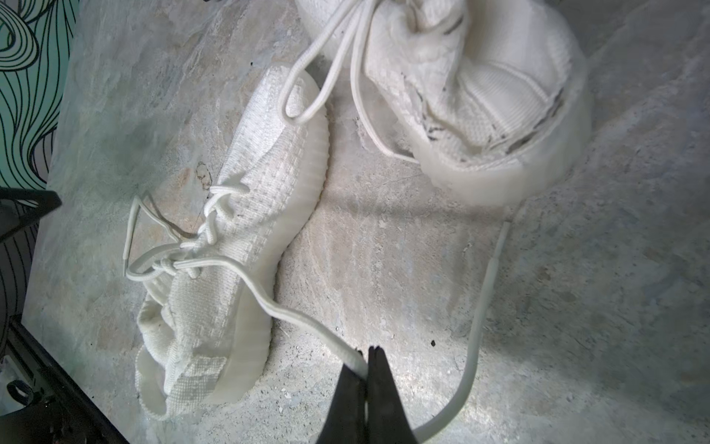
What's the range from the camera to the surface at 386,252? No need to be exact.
Approx. 16 centimetres
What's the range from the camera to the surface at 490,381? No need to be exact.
Approx. 14 centimetres
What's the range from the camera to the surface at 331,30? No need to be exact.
Approx. 11 centimetres
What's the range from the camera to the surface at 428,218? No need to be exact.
Approx. 15 centimetres
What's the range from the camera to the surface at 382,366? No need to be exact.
Approx. 8 centimetres
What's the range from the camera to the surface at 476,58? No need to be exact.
Approx. 9 centimetres
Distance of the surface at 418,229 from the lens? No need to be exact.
Approx. 16 centimetres
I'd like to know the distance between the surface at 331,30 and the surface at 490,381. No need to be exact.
Approx. 18 centimetres
